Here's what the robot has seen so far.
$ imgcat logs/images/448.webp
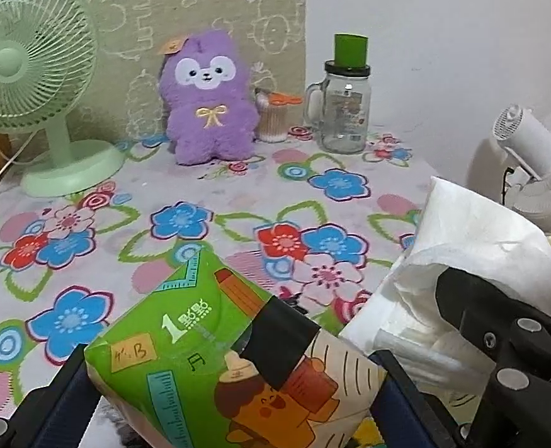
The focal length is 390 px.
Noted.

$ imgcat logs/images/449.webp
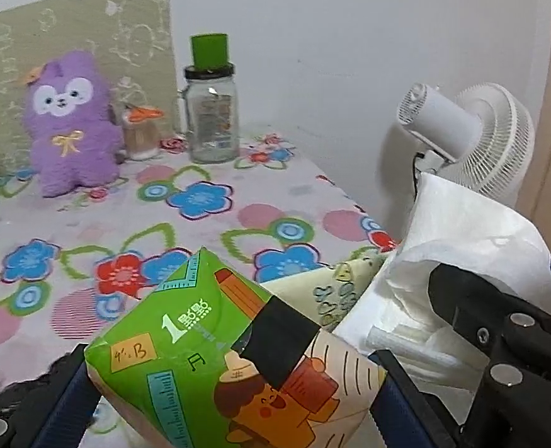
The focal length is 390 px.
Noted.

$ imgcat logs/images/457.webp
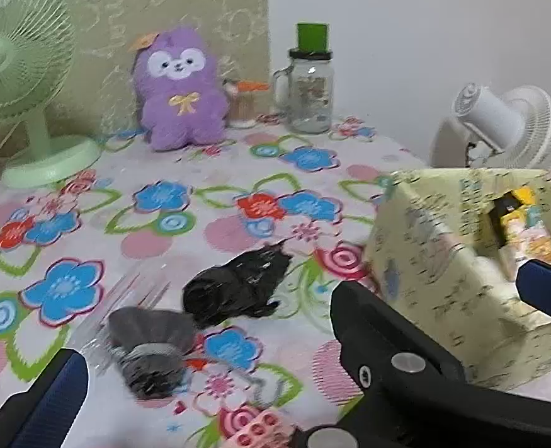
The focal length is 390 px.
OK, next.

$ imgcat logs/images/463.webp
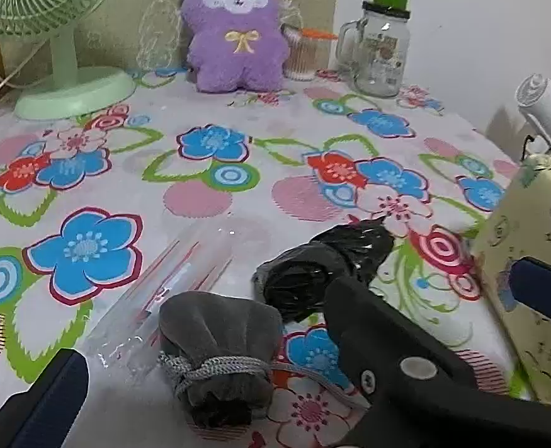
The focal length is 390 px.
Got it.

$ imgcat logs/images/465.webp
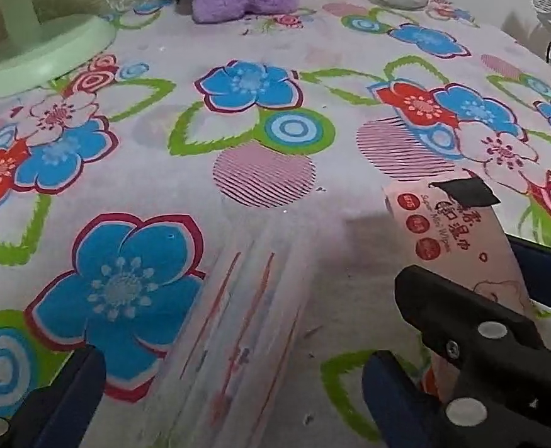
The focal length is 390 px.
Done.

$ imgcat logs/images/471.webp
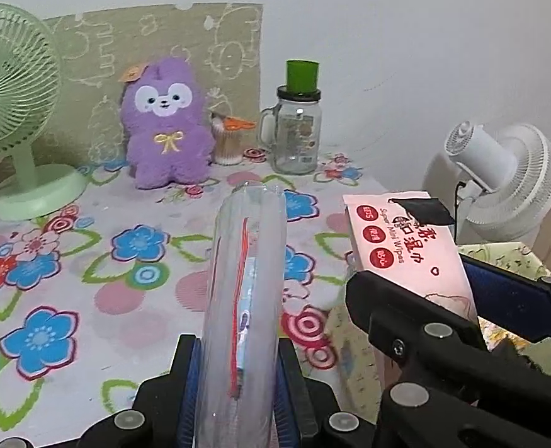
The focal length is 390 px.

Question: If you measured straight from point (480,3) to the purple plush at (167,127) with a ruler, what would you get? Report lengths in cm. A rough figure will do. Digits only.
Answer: 78

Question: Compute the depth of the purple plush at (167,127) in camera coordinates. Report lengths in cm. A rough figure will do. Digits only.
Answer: 57

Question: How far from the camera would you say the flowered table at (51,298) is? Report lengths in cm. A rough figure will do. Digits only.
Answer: 36

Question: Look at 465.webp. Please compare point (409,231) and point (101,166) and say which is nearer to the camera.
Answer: point (409,231)

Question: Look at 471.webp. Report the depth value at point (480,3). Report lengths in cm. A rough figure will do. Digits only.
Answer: 72

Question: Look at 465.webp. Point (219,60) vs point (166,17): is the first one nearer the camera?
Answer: yes

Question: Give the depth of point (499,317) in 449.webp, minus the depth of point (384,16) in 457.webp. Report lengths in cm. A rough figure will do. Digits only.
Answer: -62

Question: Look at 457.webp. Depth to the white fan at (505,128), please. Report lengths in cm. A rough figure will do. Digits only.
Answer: 73

